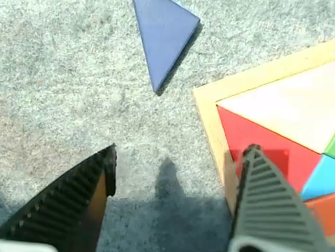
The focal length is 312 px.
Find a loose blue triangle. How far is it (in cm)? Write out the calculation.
Pixel: (163, 28)
Endpoints: (140, 35), (199, 22)
Span in pixels = sqrt((199 - 140)^2 + (35 - 22)^2) = 60 px
Physical span: about 3.4 cm
Depth = focal length * physical span / span in pixels = 312 * 3.4 / 60 = 17.7 cm
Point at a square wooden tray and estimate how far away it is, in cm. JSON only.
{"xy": [208, 112], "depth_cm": 18.6}
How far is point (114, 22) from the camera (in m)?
0.187
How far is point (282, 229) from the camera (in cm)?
8.0
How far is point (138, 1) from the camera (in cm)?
17.6
